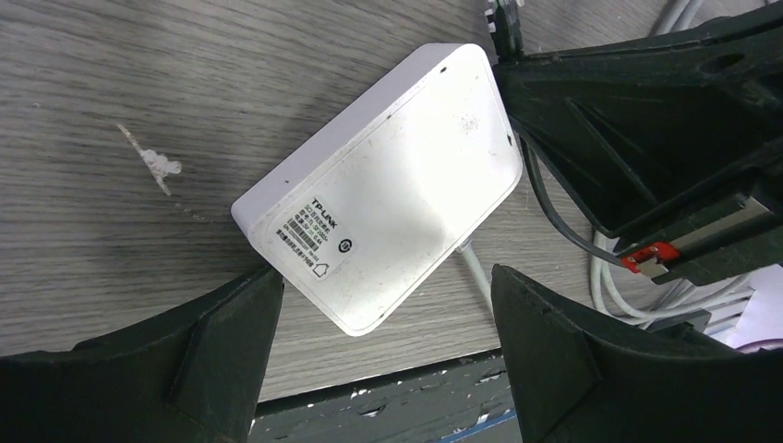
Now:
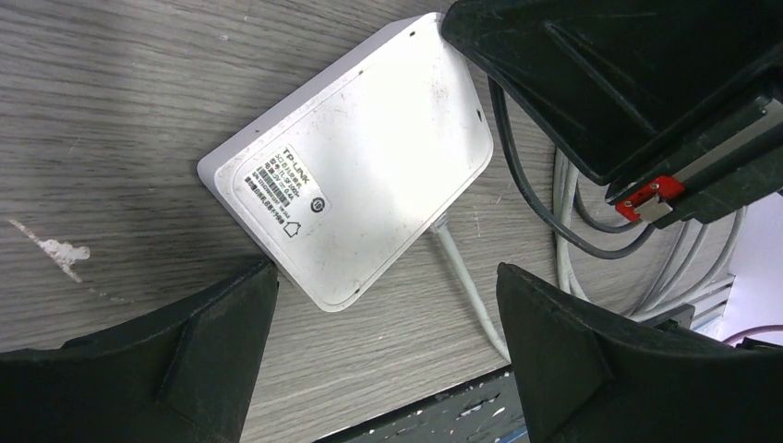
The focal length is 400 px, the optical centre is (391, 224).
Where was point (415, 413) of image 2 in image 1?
[440, 372]
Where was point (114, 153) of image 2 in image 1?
[216, 73]
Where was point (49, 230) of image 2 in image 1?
[150, 140]
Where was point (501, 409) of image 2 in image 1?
hidden
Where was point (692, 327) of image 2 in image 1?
[707, 332]
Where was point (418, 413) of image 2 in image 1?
[443, 372]
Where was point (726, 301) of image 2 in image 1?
[740, 313]
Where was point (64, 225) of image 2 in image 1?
[163, 137]
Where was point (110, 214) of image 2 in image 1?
[203, 133]
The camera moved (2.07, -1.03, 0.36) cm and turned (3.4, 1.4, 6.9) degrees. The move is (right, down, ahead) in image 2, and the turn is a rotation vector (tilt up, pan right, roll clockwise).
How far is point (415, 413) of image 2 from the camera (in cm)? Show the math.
In image 1: (440, 372)
Lens distortion: small
With the camera's turn undone = (440, 372) rotated by (-3.4, -1.4, -6.9) degrees = (450, 392)
Disparity in x = 450 - 415 = 35 px
Pixels from centre = 450 - 391 = 59 px
Depth = (focal length × move right - pixels from centre × move ahead) / disparity = (400 × 2.07 - 59 × 0.36) / 35 = (828 - 21.24) / 35 = 806.76 / 35 = 23.1 cm
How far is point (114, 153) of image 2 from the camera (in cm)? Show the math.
In image 1: (216, 73)
Lens distortion: small
With the camera's turn undone = (216, 73) rotated by (-3.4, -1.4, -6.9) degrees = (192, 120)
Disparity in x = 192 - 114 = 78 px
Pixels from centre = 192 - 391 = -199 px
Depth = (focal length × move right - pixels from centre × move ahead) / disparity = (400 × 2.07 - (-199) × 0.36) / 78 = (828 - (-71.64)) / 78 = 899.64 / 78 = 11.5 cm
